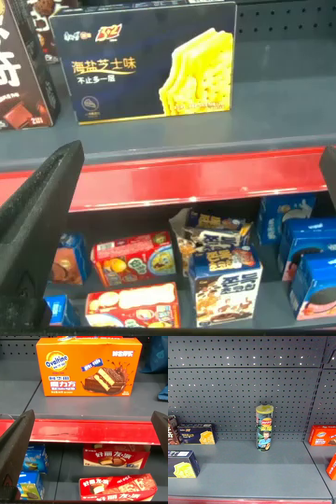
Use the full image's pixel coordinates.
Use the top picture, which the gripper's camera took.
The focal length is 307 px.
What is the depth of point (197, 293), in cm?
47.5
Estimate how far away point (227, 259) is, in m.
0.475
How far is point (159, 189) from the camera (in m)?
0.261
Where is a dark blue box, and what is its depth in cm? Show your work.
Pixel: (154, 61)
Edge pixels: (63, 68), (233, 52)
Size in the image = sqrt((233 - 63)^2 + (68 - 52)^2) = 171 px
Physical size ≈ 15.0 cm
Distance = focal length * physical size / size in the image = 307 * 15.0 / 171 = 26.9 cm
